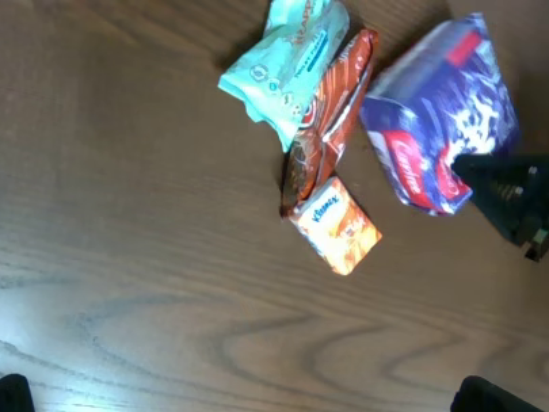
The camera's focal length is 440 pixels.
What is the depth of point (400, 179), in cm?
39.2
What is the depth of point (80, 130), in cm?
32.3
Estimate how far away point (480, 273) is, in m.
0.48
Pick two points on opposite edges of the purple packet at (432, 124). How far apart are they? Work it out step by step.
Real size ~ 13.3 cm
Endpoints: (375, 151), (507, 91)
Size in pixels = sqrt((507 - 375)**2 + (151 - 91)**2) = 145 px
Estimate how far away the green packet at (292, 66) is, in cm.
34.0
